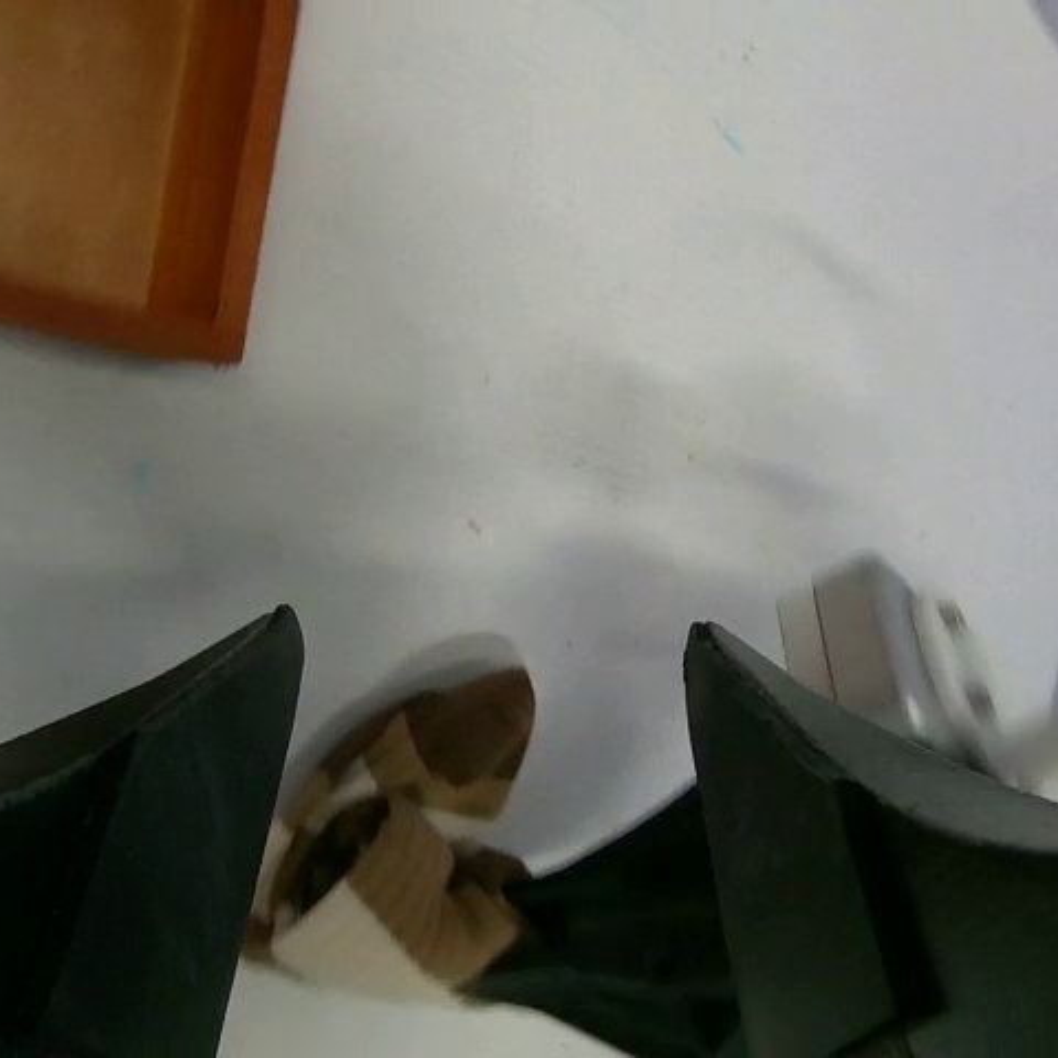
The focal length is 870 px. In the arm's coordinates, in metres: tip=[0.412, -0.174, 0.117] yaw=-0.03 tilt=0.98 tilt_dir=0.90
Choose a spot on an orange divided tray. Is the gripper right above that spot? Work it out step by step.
Orange divided tray: pixel (51, 166)
Spot straight below the gripper: (240, 553)
Offset right in the image ≈ -0.041 m
Offset up in the image ≈ 0.089 m
Image right, in the arm's axes = (cos(yaw), sin(yaw)) = (cos(-0.03), sin(-0.03)) = (1.000, -0.030)
Image up, in the arm's axes = (-sin(yaw), cos(yaw)) = (0.030, 1.000)
Move = offset right × image right + offset up × image up = -0.041 × (1.000, -0.030) + 0.089 × (0.030, 1.000) = (-0.038, 0.090) m
Goal = tip + move = (0.412, -0.174) + (-0.038, 0.090) = (0.374, -0.084) m
Length of the move = √((-0.038)² + 0.090²) = 0.098 m
Lined up (within 0.02 m)? 0.098 ≥ 0.02, so no
